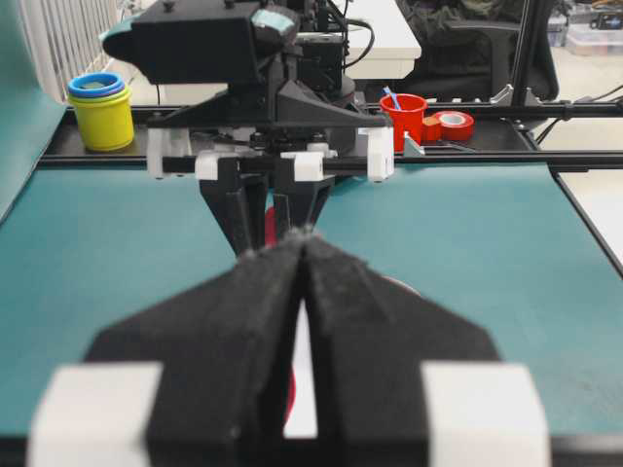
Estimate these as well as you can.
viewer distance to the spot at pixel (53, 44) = 913 mm
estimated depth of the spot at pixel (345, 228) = 684 mm
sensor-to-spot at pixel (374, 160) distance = 329 mm
